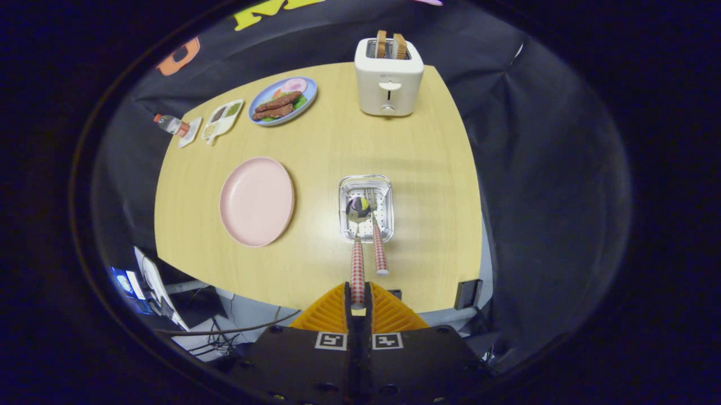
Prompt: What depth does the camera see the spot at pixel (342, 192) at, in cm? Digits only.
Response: 27.7

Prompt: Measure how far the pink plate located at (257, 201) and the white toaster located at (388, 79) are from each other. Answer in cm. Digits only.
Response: 39.3

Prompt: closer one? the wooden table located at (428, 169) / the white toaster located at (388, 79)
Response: white toaster

